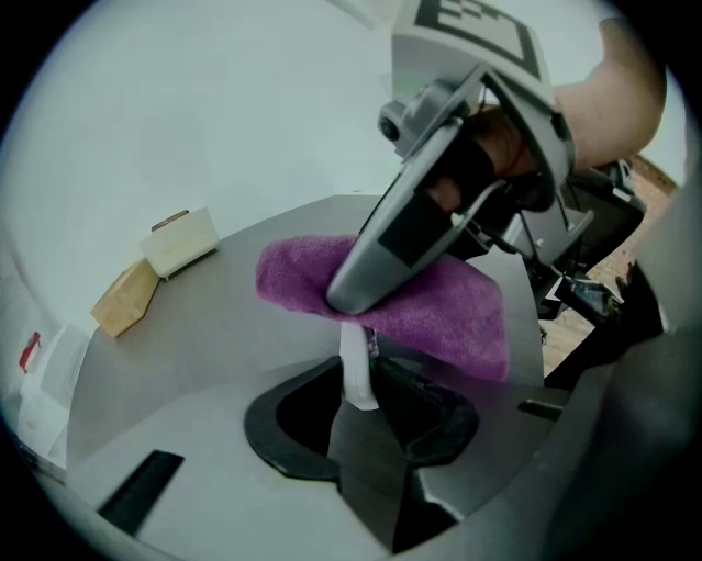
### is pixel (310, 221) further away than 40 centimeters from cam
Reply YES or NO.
YES

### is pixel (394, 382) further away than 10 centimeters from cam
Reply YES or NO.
NO

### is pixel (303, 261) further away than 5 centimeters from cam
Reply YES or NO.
YES

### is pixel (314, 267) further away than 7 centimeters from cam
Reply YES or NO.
YES

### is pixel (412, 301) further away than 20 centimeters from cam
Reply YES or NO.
NO

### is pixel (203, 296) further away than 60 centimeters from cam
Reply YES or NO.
NO

